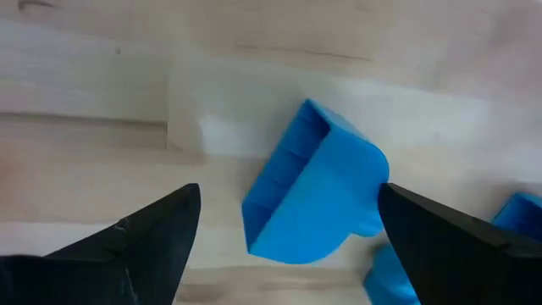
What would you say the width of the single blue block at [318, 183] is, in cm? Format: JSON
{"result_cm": 5.7}
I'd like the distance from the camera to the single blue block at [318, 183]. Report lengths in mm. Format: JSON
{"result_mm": 104}
